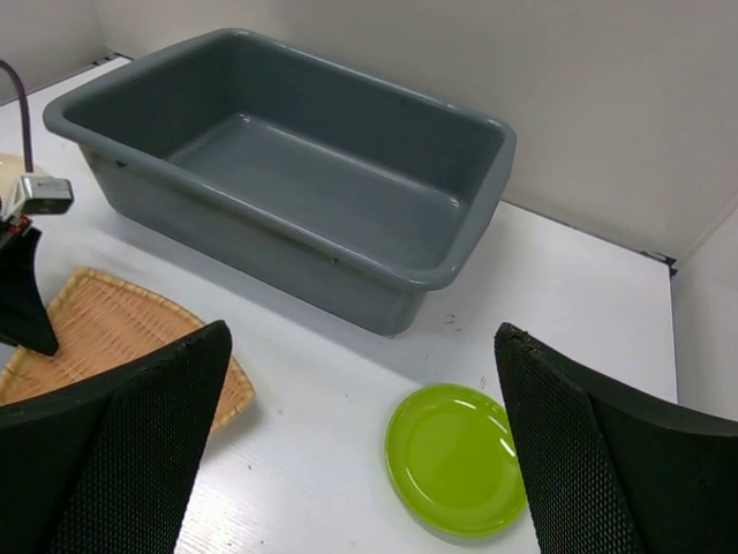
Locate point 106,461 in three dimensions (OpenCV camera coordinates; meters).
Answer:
(-0.050, 0.035, 0.083)

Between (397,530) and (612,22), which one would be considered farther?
(612,22)

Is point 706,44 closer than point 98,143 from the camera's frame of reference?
No

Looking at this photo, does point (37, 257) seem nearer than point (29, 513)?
No

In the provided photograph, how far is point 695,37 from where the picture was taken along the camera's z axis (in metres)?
0.53

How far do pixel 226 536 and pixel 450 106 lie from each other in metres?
0.59

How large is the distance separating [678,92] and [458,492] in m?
0.56

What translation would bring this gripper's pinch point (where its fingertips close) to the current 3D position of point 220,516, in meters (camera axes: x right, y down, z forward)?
(-0.133, 0.193, 0.243)

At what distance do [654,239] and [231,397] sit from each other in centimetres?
67.5

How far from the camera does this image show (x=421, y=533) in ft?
1.33

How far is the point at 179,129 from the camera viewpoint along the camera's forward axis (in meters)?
0.69

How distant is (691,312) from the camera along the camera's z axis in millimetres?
643

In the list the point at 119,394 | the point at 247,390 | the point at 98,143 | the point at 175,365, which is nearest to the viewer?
the point at 119,394

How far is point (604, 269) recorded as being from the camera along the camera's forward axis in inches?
27.11

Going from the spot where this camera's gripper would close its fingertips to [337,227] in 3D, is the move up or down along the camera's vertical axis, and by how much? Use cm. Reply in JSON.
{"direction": "up", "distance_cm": 8.5}

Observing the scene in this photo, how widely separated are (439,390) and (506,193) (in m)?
0.42

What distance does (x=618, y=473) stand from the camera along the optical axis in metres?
0.07

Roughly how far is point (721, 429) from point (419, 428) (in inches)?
16.82

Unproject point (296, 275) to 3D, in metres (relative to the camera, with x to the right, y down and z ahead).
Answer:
(-0.094, 0.002, 0.516)

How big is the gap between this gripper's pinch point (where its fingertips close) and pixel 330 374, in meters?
0.36

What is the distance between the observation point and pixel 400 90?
0.67 metres

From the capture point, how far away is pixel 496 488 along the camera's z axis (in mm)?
438

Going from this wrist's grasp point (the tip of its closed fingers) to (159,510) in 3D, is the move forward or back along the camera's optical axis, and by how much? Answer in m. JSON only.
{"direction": "back", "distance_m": 0.047}

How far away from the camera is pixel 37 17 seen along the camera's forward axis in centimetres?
80.4

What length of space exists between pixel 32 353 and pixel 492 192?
0.50 meters

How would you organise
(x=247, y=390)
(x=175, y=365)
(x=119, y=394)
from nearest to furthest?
(x=119, y=394), (x=175, y=365), (x=247, y=390)

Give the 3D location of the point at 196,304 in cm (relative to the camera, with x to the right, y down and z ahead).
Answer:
(-21.6, 3.6, 53.3)
